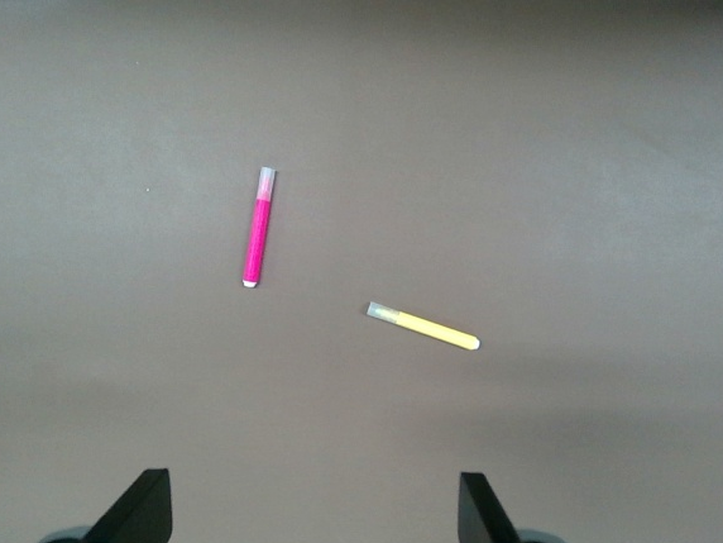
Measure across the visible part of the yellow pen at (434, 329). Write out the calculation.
Physical span ≈ 13.3 cm
Edges: (368, 307), (478, 345)
Span in the image = sqrt((478 - 368)^2 + (345 - 307)^2) = 116 px
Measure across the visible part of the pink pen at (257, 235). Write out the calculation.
Physical span ≈ 13.4 cm
Edges: (249, 287), (269, 168)
Span in the image = sqrt((269 - 249)^2 + (287 - 168)^2) = 121 px
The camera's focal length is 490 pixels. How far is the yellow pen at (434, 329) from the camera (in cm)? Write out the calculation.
Distance = focal length * physical span / span in the image = 490 * 13.3 / 116 = 56.2 cm
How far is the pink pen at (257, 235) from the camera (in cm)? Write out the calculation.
Distance = focal length * physical span / span in the image = 490 * 13.4 / 121 = 54.3 cm
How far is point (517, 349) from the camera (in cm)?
56.8
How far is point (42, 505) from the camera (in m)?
0.596
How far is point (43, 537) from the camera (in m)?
0.600
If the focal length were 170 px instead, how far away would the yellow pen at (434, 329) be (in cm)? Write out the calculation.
Distance = focal length * physical span / span in the image = 170 * 13.3 / 116 = 19.5 cm
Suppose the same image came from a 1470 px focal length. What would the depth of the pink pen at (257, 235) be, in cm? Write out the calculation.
Distance = focal length * physical span / span in the image = 1470 * 13.4 / 121 = 162.8 cm
